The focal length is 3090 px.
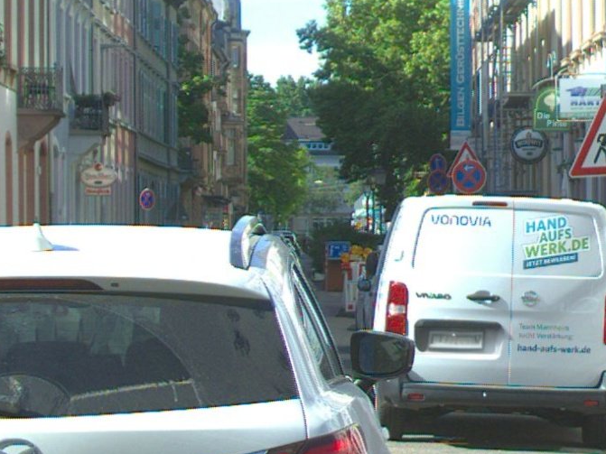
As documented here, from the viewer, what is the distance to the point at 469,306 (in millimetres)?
22790

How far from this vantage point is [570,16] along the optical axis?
6653 cm

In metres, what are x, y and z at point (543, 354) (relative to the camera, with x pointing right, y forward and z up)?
(1.77, 22.75, -0.93)

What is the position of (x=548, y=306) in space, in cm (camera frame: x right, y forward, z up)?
(181, 2274, -58)

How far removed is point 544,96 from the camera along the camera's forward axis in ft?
216

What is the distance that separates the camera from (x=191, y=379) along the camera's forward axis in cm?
718

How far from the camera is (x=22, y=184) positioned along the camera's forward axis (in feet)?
204

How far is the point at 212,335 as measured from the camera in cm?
691

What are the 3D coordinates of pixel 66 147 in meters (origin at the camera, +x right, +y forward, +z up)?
(-5.58, 73.35, 1.87)

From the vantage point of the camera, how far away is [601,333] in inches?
897

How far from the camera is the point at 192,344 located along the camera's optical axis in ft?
22.8

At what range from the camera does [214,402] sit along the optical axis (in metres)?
6.87
